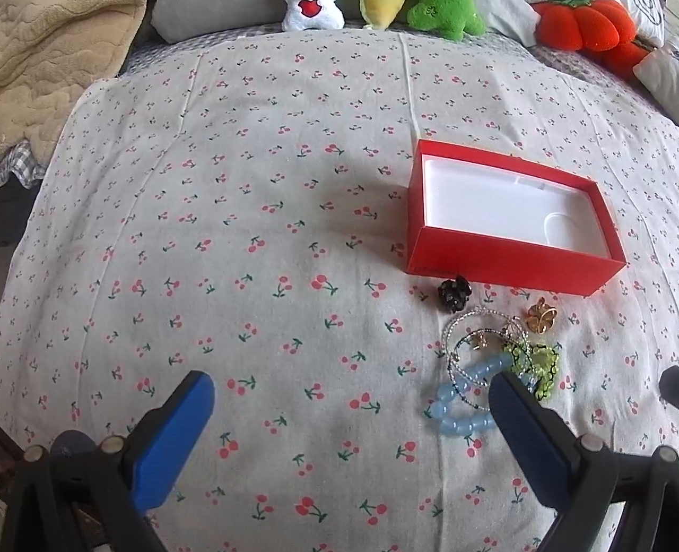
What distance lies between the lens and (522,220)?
0.225 m

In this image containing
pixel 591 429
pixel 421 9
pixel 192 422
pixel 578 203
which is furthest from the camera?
pixel 421 9

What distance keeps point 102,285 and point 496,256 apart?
32.1cm

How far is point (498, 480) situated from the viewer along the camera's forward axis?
155mm

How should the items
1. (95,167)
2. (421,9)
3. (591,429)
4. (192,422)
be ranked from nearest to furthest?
(192,422), (591,429), (95,167), (421,9)

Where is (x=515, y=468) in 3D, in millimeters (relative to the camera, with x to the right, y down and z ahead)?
(111, 122, 158)

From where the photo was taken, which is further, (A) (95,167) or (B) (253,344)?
(A) (95,167)

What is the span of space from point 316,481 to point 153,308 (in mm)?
173

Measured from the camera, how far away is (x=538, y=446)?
0.066 meters

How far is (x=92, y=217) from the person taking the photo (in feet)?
0.937

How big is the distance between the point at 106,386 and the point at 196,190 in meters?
0.196

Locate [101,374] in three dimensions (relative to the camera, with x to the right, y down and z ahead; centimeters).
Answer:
(-18.8, 7.6, 19.9)

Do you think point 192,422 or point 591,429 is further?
point 591,429

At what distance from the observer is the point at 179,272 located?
23.7cm

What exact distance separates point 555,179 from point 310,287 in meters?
0.230

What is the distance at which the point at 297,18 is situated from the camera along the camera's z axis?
1.462 ft

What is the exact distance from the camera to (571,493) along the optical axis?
0.047 metres

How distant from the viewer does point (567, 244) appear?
217 mm

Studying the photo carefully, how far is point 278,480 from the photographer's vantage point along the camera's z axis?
0.163m

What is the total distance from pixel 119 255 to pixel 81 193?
19.6 centimetres

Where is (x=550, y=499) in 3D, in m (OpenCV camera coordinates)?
(0.052, 0.056, 0.054)

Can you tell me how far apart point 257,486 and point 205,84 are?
0.458 meters

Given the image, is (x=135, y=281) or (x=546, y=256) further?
(x=135, y=281)
